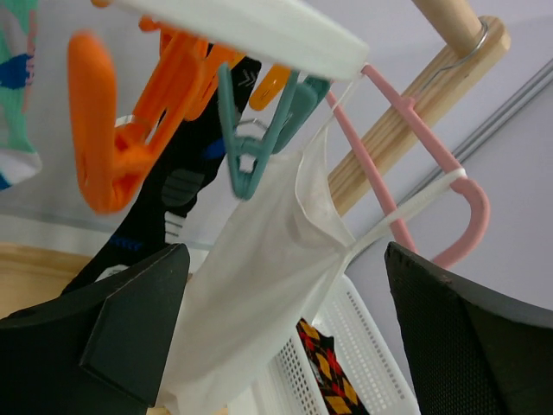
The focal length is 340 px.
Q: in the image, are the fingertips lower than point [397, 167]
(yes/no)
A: yes
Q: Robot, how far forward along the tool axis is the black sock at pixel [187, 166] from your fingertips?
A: 186 millimeters
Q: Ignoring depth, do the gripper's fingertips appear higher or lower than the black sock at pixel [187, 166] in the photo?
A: lower
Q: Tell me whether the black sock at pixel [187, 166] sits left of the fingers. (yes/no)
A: yes
